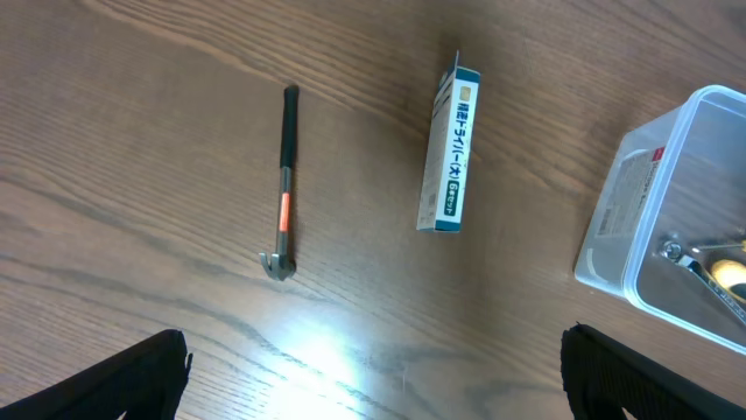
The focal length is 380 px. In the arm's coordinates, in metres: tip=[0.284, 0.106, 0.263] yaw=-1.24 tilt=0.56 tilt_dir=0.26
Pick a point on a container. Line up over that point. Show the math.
Container: pixel (692, 174)
Where the gripper would land: (362, 273)
Offset right in the picture ≈ 0.340 m
Offset up in the picture ≈ 0.101 m
Picture right, in the arm's axes = (cos(yaw), sin(yaw)) = (cos(-1.24), sin(-1.24)) = (0.325, -0.946)
Picture up, in the arm's axes = (-sin(yaw), cos(yaw)) = (0.946, 0.325)
Move = offset right × picture right + offset up × picture up = 0.340 × (0.325, -0.946) + 0.101 × (0.946, 0.325) = (0.206, -0.289) m
Goal = tip + move = (0.284, 0.106) + (0.206, -0.289) = (0.490, -0.183) m
Distance to move = √(0.206² + (-0.289)²) = 0.355 m
Lined up before moving (within 0.02 m)? 0.355 ≥ 0.02, so no
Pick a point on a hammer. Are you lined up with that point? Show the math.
Hammer: pixel (278, 267)
Where the gripper would land: (362, 273)
Offset right in the picture ≈ -0.073 m
Offset up in the picture ≈ 0.007 m
Picture right, in the arm's axes = (cos(yaw), sin(yaw)) = (cos(-1.24), sin(-1.24)) = (0.325, -0.946)
Picture up, in the arm's axes = (-sin(yaw), cos(yaw)) = (0.946, 0.325)
Move = offset right × picture right + offset up × picture up = -0.073 × (0.325, -0.946) + 0.007 × (0.946, 0.325) = (-0.017, 0.071) m
Goal = tip + move = (0.284, 0.106) + (-0.017, 0.071) = (0.267, 0.177) m
Distance to move = √((-0.017)² + 0.071²) = 0.073 m
Lined up (within 0.02 m)? 0.073 ≥ 0.02, so no
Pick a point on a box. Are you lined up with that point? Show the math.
Box: pixel (455, 109)
Where the gripper would land: (362, 273)
Offset right in the picture ≈ 0.072 m
Offset up in the picture ≈ 0.136 m
Picture right, in the arm's axes = (cos(yaw), sin(yaw)) = (cos(-1.24), sin(-1.24)) = (0.325, -0.946)
Picture up, in the arm's axes = (-sin(yaw), cos(yaw)) = (0.946, 0.325)
Move = offset right × picture right + offset up × picture up = 0.072 × (0.325, -0.946) + 0.136 × (0.946, 0.325) = (0.152, -0.024) m
Goal = tip + move = (0.284, 0.106) + (0.152, -0.024) = (0.436, 0.082) m
Distance to move = √(0.152² + (-0.024)²) = 0.154 m
Lined up (within 0.02 m)? 0.154 ≥ 0.02, so no
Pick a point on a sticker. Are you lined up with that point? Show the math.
Sticker: pixel (638, 168)
Where the gripper would land: (362, 273)
Offset right in the picture ≈ 0.247 m
Offset up in the picture ≈ 0.096 m
Picture right, in the arm's axes = (cos(yaw), sin(yaw)) = (cos(-1.24), sin(-1.24)) = (0.325, -0.946)
Picture up, in the arm's axes = (-sin(yaw), cos(yaw)) = (0.946, 0.325)
Move = offset right × picture right + offset up × picture up = 0.247 × (0.325, -0.946) + 0.096 × (0.946, 0.325) = (0.171, -0.202) m
Goal = tip + move = (0.284, 0.106) + (0.171, -0.202) = (0.455, -0.096) m
Distance to move = √(0.171² + (-0.202)²) = 0.265 m
Lined up (within 0.02 m)? 0.265 ≥ 0.02, so no
